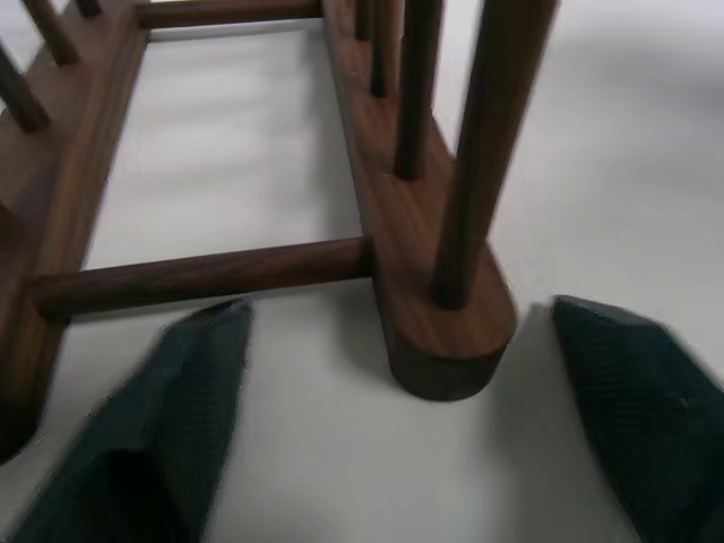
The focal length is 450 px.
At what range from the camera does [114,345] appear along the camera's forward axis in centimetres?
10.0

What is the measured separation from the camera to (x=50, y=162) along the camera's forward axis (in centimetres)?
11.9

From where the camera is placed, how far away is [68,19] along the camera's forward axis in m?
0.181

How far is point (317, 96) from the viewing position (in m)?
0.166

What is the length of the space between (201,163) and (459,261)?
0.337 feet

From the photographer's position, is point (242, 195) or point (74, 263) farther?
point (242, 195)

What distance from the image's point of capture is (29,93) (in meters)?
0.126

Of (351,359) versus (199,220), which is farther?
(199,220)

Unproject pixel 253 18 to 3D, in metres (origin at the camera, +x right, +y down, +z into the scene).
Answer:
(-0.048, -0.113, 0.197)

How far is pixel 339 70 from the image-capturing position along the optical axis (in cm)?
14.3

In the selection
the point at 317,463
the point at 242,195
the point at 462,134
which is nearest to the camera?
the point at 462,134

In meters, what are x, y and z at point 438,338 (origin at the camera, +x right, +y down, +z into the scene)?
(0.013, 0.012, 0.079)

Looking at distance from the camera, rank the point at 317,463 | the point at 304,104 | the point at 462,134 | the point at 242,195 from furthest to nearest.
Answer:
the point at 304,104
the point at 242,195
the point at 317,463
the point at 462,134

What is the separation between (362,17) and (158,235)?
98 mm

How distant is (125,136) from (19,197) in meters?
0.055

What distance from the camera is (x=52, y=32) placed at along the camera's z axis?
147 millimetres

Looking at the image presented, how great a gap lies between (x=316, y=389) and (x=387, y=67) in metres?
0.089

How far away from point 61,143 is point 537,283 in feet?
0.443

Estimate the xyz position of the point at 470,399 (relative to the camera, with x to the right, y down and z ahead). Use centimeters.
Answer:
(2.2, 2.7, 9.3)

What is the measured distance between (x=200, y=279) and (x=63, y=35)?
11.7cm

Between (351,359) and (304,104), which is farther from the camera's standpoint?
(304,104)

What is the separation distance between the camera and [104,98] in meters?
0.147

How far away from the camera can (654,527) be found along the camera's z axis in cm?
6.7
